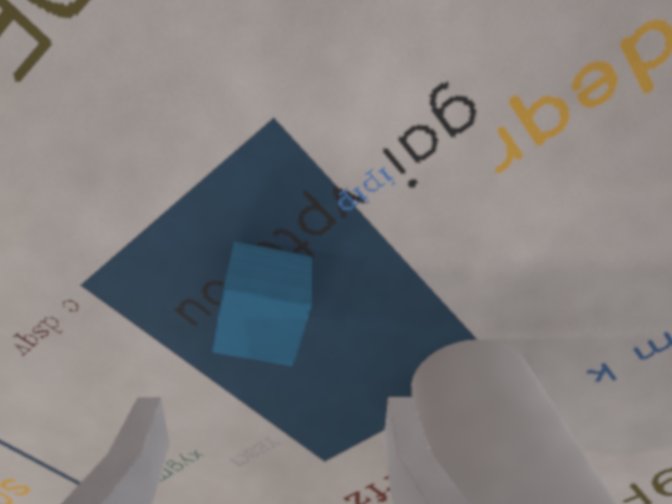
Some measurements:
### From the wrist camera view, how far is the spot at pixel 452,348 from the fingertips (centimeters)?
Roughly 9.5 cm

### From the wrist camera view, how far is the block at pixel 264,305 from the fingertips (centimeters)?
Roughly 3.8 cm

